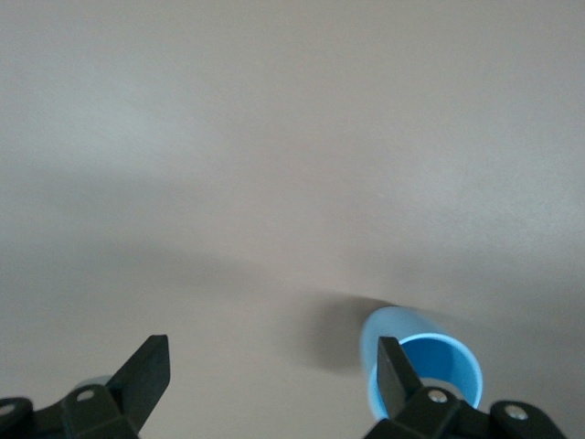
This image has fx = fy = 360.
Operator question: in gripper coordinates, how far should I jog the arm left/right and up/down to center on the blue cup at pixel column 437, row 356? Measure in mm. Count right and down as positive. (127, 58)
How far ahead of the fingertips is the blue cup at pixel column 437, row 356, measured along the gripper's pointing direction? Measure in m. 0.121
